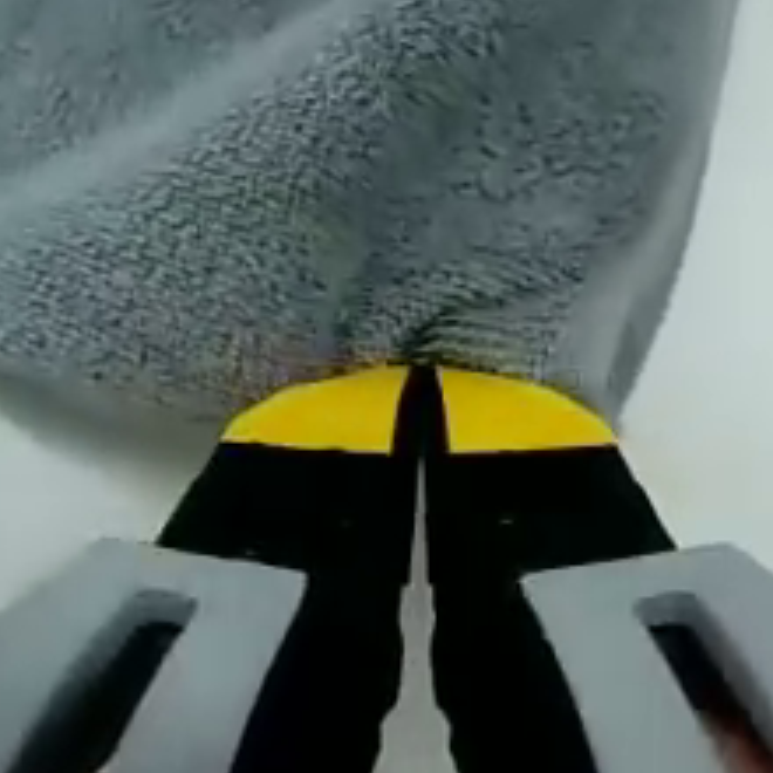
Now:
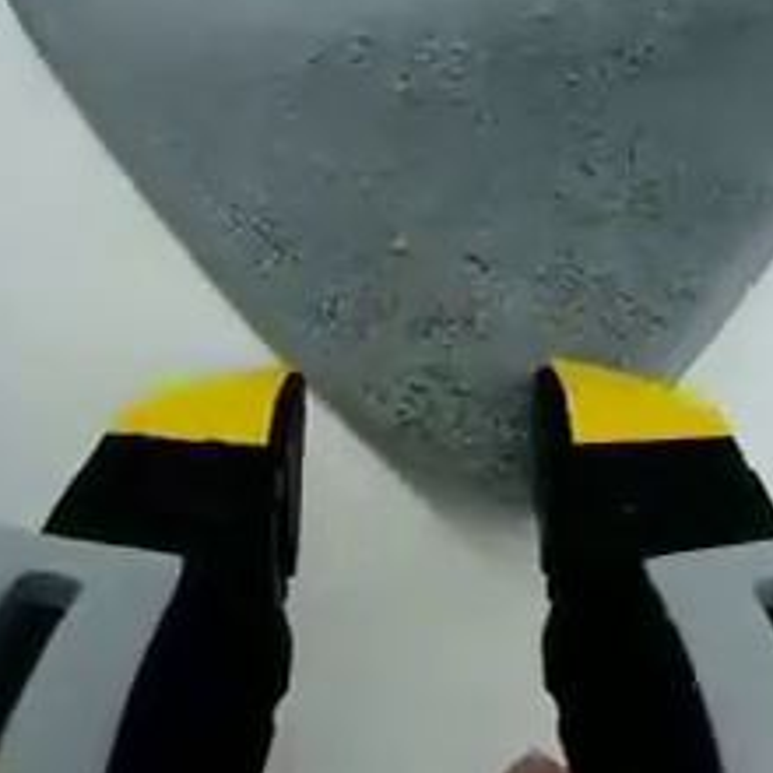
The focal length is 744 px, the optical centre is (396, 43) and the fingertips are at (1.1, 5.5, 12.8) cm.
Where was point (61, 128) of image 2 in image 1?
out of view
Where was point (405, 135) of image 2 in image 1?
[302, 199]
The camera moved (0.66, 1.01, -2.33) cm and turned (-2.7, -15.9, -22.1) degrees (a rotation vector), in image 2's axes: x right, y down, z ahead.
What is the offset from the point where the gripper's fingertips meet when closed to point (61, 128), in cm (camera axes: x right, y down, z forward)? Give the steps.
Same point in image 1: out of view, so can't triangulate
Depth by eye ≈ 16.0 cm
Right of the camera ≈ -7.8 cm
Down from the camera ≈ 2.0 cm
From the fingertips = (right, down, depth) - fingertips = (-7.8, 2.0, 16.0) - (1.1, 5.5, 12.8) = (-8.9, -3.5, 3.2) cm
Between the fingers? no
